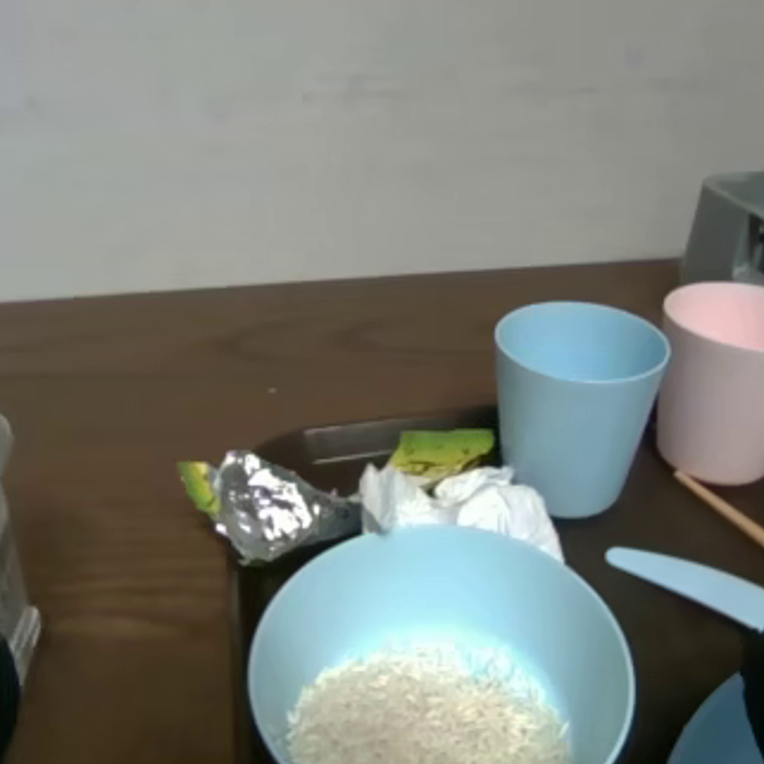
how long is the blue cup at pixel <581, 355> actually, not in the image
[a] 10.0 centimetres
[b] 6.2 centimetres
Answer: [a]
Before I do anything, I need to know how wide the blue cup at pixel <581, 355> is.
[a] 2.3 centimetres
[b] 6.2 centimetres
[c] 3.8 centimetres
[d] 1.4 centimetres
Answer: [b]
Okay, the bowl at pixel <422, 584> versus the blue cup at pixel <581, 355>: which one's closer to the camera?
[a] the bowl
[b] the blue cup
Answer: [a]
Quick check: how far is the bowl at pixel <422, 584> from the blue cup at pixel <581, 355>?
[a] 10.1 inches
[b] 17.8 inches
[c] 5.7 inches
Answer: [c]
